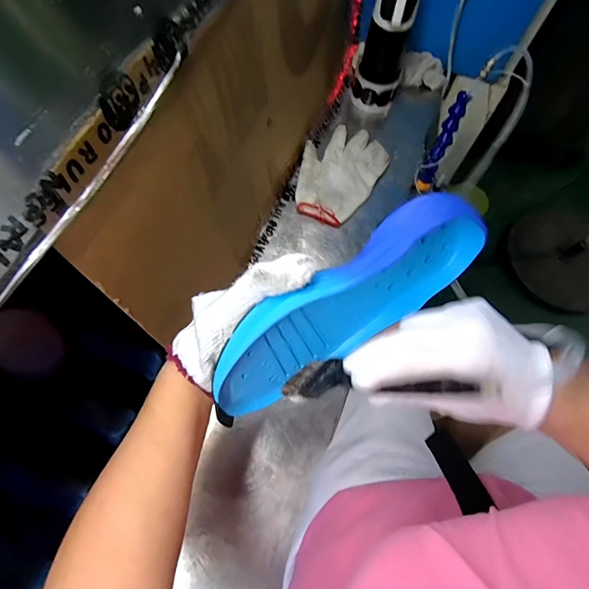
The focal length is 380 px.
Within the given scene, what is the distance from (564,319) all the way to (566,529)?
4.589ft

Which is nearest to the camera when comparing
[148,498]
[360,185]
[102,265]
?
[148,498]

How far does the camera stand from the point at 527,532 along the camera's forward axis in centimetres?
23.7

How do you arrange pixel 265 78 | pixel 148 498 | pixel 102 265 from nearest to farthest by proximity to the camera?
pixel 148 498 < pixel 102 265 < pixel 265 78

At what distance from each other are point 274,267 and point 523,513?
235 millimetres

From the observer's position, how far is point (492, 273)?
55.82 inches

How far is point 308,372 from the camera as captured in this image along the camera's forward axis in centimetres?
31.1

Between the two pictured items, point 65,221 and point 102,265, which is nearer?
point 65,221

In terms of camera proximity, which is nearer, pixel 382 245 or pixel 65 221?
pixel 65 221

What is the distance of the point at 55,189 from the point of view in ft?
0.71

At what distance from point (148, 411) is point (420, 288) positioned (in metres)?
0.23

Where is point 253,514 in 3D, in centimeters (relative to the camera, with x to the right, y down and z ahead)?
(-4.8, 26.1, 45.0)

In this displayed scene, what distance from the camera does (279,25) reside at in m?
0.43

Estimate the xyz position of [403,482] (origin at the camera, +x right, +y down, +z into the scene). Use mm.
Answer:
(114, 196, 394)

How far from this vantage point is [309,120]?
2.107 ft

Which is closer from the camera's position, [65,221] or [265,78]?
[65,221]

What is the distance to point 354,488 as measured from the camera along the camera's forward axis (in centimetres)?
41.3

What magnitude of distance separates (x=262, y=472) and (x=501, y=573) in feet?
0.99

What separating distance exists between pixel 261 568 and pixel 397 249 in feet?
1.28

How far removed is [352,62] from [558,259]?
102.8 cm

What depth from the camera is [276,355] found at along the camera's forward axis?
29.0cm

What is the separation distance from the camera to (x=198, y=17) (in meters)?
0.28

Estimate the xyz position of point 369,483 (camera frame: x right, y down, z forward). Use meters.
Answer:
(0.081, 0.206, 0.412)
